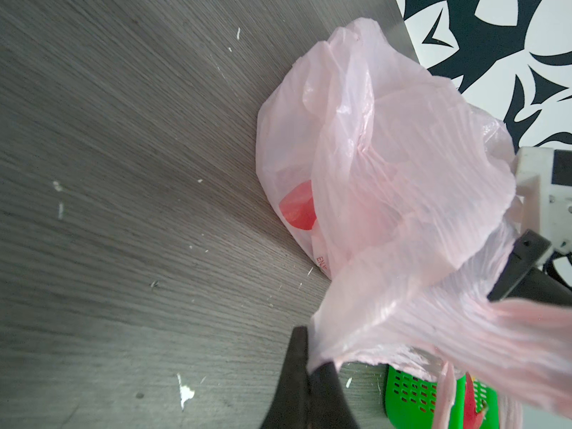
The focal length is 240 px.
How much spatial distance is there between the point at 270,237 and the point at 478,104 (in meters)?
0.694

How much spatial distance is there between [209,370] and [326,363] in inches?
5.03

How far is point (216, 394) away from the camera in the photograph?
173 millimetres

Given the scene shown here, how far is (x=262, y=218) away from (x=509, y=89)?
27.67 inches

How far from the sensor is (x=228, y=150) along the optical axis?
0.606 feet

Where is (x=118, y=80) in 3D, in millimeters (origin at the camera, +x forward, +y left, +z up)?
(141, 94, 71)

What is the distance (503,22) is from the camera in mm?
424

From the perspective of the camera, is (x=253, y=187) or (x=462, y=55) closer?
(x=253, y=187)

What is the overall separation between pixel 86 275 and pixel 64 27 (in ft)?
0.384

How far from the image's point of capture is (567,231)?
0.158 m

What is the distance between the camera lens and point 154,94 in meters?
0.153

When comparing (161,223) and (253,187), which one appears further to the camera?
(253,187)

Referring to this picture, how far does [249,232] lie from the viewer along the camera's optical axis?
19.5 centimetres

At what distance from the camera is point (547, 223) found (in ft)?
0.529

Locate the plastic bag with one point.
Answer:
(381,167)

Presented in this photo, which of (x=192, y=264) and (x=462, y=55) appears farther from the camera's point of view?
(x=462, y=55)

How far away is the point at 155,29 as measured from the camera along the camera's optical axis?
0.507ft

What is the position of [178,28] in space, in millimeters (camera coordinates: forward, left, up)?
(163, 72, 117)
